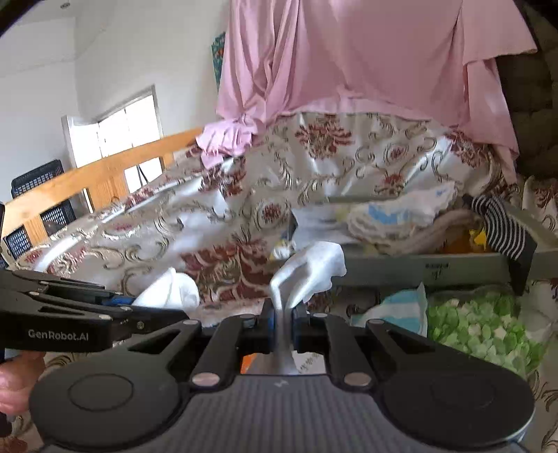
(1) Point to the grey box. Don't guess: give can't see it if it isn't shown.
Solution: x=417, y=268
